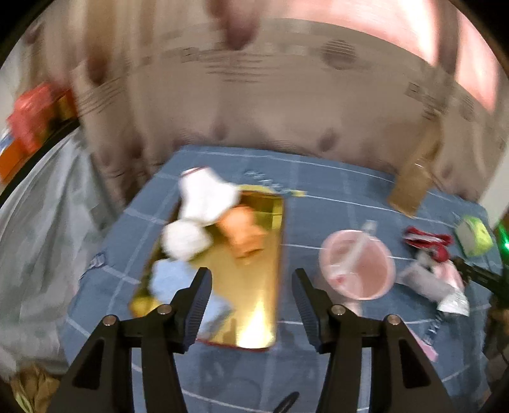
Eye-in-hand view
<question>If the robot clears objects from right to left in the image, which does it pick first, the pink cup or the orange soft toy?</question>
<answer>the pink cup</answer>
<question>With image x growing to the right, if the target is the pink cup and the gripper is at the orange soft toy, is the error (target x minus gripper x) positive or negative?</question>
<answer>positive</answer>
